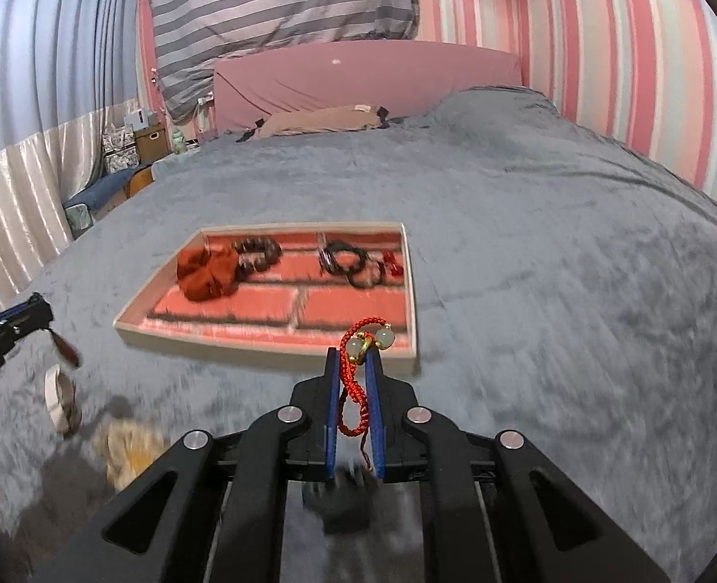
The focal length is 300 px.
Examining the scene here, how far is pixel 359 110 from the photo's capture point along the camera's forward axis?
5.003 feet

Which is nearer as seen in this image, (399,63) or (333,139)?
(333,139)

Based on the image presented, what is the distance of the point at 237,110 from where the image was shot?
5.180 feet

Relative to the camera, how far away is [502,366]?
25.1 cm

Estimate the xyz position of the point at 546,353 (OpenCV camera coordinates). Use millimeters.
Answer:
(185, 62, 253)

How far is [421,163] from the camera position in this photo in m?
0.799

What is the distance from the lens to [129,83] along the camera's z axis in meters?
1.390

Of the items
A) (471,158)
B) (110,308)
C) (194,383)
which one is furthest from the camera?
(471,158)

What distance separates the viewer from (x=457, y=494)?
48 mm

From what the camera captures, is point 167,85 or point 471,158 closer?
point 471,158

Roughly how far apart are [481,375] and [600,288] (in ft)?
0.710

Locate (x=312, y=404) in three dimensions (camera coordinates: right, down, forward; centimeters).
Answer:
(-1.3, 3.2, 8.2)

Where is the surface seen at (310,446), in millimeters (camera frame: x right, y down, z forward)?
(-12, 39, 68)

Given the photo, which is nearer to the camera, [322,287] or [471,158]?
[322,287]

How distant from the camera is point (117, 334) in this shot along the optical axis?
11.76 inches

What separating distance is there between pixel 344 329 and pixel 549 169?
1.968ft

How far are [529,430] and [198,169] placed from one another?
118.5cm

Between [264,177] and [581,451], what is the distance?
87.3 centimetres

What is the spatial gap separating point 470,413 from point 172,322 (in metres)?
0.335

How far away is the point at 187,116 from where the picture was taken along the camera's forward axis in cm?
165.0

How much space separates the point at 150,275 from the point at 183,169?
0.833 metres

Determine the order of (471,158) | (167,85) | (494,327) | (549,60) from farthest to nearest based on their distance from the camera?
1. (167,85)
2. (549,60)
3. (471,158)
4. (494,327)

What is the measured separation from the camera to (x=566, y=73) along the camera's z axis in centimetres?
97.1
